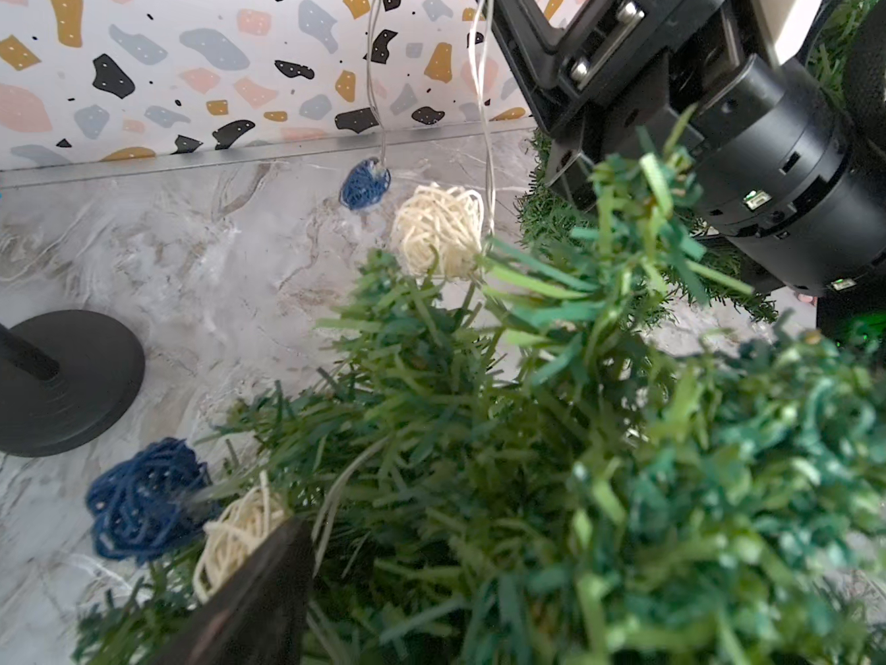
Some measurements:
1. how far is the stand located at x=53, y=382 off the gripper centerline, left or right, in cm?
left: 33.7
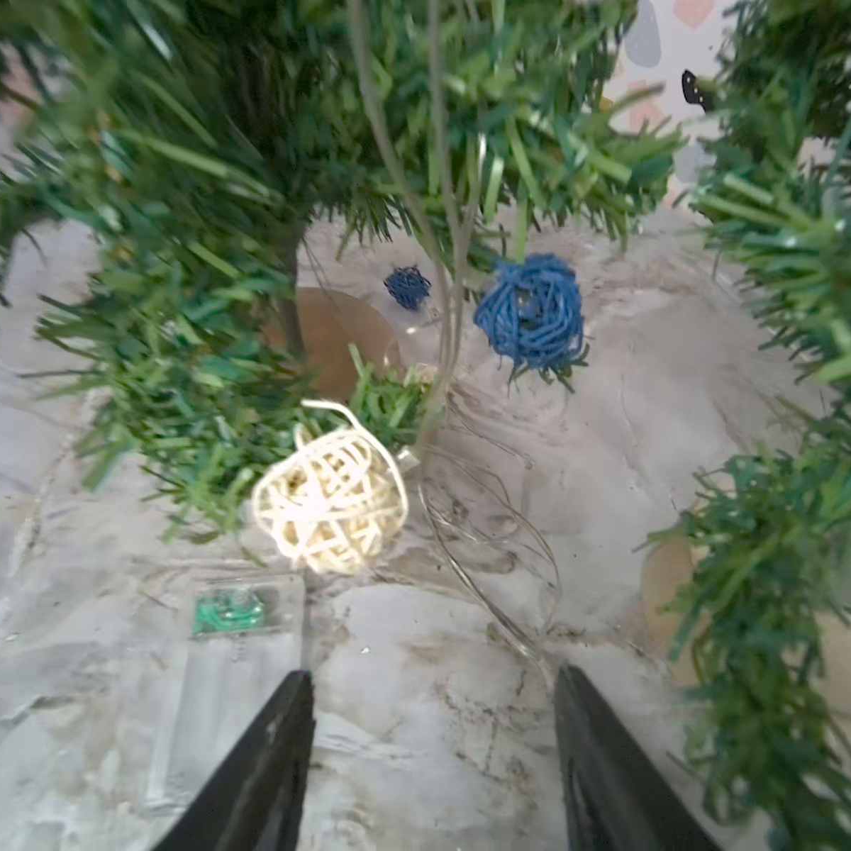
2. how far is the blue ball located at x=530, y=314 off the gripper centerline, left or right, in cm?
right: 2.5
